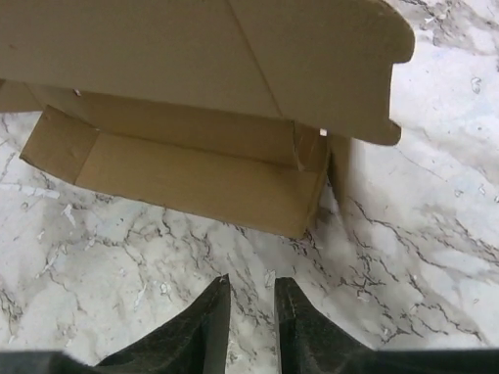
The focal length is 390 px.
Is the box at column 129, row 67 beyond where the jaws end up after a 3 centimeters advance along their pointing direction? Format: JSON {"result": true}
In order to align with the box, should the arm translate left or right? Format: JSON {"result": "left"}
